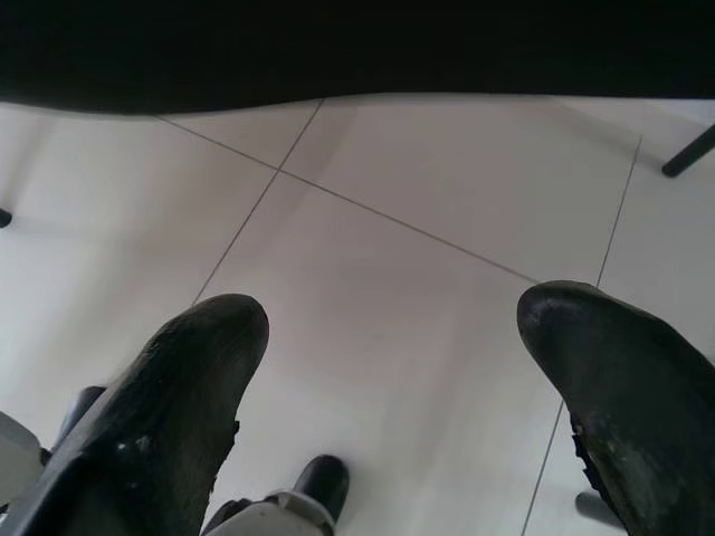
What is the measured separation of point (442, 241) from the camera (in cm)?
78.8

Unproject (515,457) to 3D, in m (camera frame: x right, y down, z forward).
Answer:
(0.231, 0.281, 0.650)

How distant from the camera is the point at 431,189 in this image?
32.60 inches

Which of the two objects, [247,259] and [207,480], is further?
[247,259]

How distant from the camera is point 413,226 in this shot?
797 millimetres

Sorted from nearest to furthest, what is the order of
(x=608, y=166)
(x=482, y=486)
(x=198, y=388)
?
(x=198, y=388), (x=482, y=486), (x=608, y=166)

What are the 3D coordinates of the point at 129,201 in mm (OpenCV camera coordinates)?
(-404, -107, 818)

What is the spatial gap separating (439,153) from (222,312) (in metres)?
0.819

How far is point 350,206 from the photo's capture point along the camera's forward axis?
0.810m

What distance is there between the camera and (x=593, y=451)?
0.081 meters

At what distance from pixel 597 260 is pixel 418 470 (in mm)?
461

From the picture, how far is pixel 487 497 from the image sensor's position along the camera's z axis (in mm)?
628

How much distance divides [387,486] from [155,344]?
0.632 meters

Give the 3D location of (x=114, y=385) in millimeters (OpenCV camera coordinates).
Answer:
(-35, 18, 66)

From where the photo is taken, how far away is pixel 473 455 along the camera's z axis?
648 mm

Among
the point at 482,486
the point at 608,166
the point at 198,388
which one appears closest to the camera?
the point at 198,388

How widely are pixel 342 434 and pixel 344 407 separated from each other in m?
0.038

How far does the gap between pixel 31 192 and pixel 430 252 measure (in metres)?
0.718

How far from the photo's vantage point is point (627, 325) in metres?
0.077

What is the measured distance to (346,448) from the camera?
2.110 ft

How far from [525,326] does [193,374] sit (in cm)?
6.9

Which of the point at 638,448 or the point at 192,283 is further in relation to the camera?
the point at 192,283
